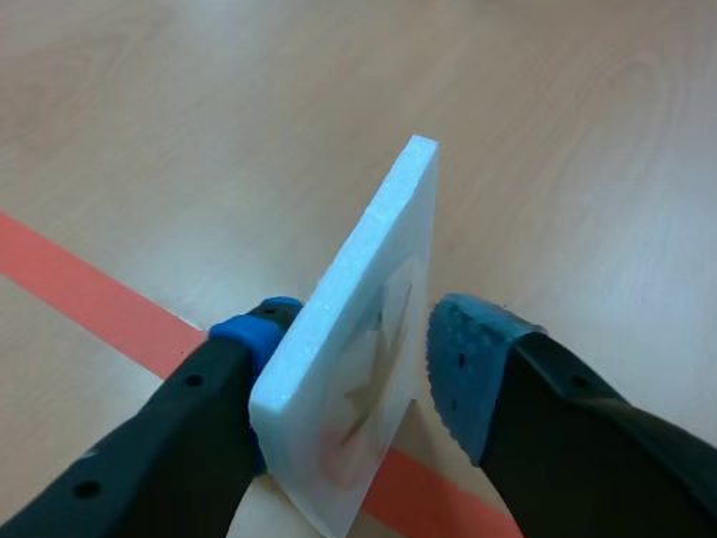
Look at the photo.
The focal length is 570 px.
Report the depth value at the point at <337, 367>. Use a full sentence. -> The point at <337, 367> lies at roughly 9.2 cm from the camera.
I need to know which of the point at <408, 472> and the point at <461, 191> is farther from the camera. Use a full sentence. -> Comparing the point at <461, 191> and the point at <408, 472>, the more distant object is the point at <461, 191>.
Find the depth of the point at <700, 454>. Use a full sentence. -> The distance between the camera and the point at <700, 454> comes out to 7.9 cm.
Checking: how far is the point at <533, 439> from my camera right now? Use a full sentence. -> In this image, the depth of the point at <533, 439> is roughly 10.5 cm.
Please determine how far apart the point at <533, 439> and the point at <155, 209> are. Use a full sentence. -> The point at <155, 209> lies at a distance from the point at <533, 439> of about 16.1 cm.
What's the depth of the point at <155, 209> in this frame? Use a full sentence. -> The z-distance from the camera to the point at <155, 209> is 21.0 cm.
Quick check: how far is the point at <337, 367> from the point at <408, 472>? Use a full sentence. -> The point at <408, 472> lies at a distance from the point at <337, 367> of about 7.6 cm.
the depth at the point at <70, 145>? Use a full sentence. -> In this image, the depth of the point at <70, 145> is roughly 23.0 cm.
